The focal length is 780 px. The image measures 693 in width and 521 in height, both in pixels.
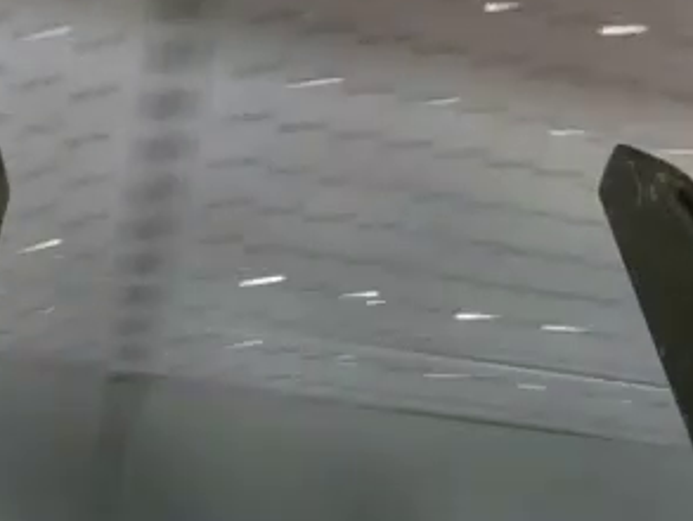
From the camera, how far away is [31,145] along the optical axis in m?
0.350

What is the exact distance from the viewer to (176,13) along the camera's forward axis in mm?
310

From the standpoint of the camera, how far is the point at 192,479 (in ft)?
1.406

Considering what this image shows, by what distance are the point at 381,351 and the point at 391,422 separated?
59 millimetres

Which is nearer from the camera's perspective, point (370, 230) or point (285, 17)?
point (285, 17)

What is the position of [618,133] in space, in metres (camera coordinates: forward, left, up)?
(0.364, -0.120, 0.057)

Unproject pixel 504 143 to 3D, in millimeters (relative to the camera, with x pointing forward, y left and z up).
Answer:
(363, -71, 53)

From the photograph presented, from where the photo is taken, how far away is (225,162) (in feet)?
1.185

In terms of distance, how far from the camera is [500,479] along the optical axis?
487 mm

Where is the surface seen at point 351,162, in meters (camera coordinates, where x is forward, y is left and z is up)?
(0.365, -0.003, 0.046)

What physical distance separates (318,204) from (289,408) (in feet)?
0.510

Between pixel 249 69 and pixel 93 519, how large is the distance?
0.238 meters

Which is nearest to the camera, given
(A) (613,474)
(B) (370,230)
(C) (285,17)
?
(C) (285,17)

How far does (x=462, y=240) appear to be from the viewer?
0.403 metres

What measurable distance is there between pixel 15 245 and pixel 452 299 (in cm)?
23.2

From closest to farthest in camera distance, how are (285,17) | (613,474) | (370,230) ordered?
1. (285,17)
2. (370,230)
3. (613,474)

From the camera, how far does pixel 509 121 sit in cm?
35.5

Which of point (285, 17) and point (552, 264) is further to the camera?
point (552, 264)

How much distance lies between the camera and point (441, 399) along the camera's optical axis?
493 mm

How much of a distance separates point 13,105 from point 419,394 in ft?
0.943

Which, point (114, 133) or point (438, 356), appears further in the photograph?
point (438, 356)

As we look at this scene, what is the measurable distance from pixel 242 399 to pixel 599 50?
0.277 meters

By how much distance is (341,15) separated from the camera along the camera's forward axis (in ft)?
1.037
